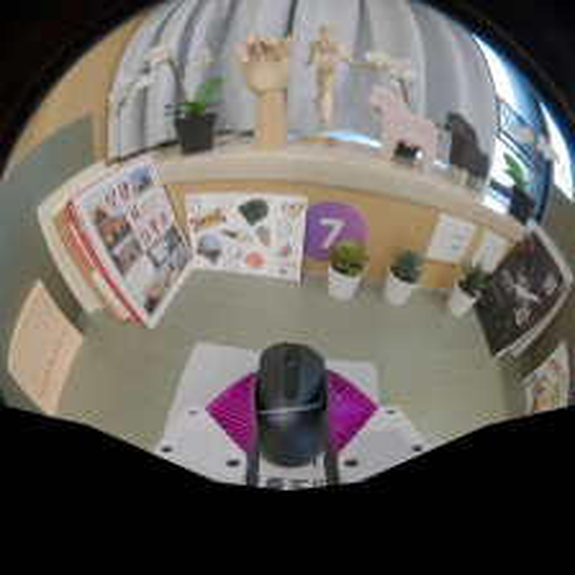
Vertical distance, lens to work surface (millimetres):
273
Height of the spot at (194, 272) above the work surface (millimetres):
0
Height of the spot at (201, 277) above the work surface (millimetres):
0
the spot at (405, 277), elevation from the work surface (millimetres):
54
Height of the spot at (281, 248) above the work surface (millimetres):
58
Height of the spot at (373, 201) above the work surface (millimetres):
155
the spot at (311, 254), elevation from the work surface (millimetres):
40
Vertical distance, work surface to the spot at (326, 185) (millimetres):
168
